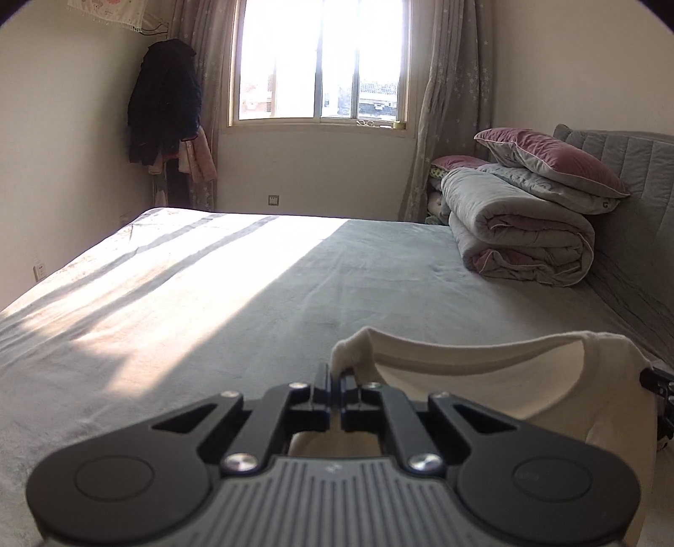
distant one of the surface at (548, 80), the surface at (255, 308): the surface at (548, 80)
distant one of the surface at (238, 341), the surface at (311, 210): the surface at (311, 210)
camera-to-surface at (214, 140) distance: 212 cm
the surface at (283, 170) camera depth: 227 cm
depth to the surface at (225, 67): 185 cm
